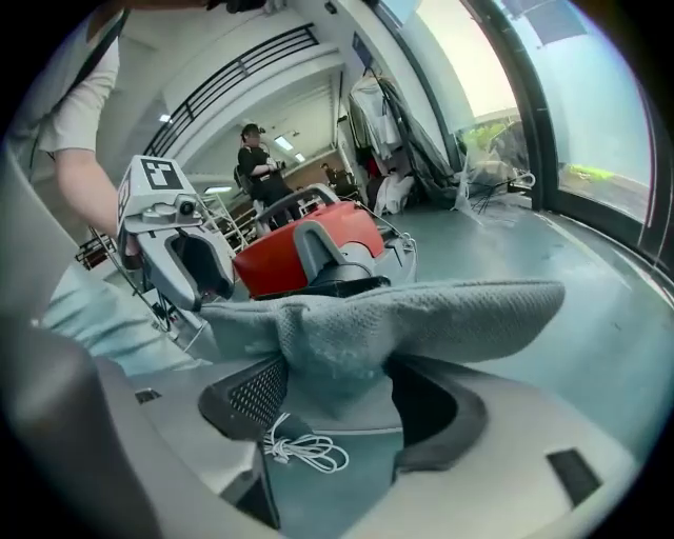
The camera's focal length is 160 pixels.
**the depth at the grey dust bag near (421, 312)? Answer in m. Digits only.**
0.081

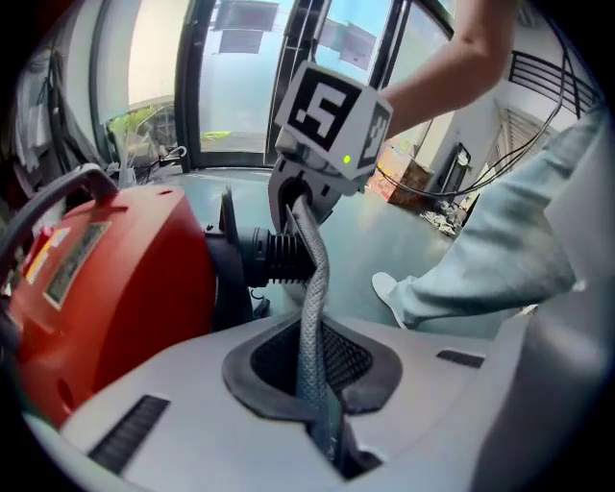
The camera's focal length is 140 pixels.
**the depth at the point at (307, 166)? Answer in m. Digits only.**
0.139

